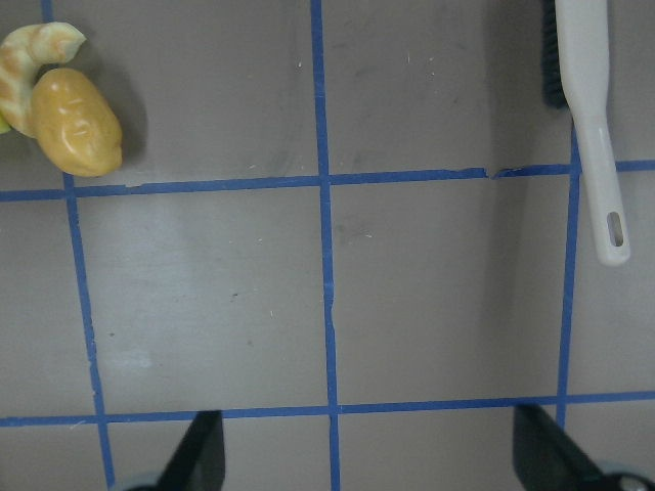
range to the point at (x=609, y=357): 48.5 cm.
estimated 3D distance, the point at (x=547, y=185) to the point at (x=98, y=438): 52.5 cm.
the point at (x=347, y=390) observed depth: 49.3 cm.
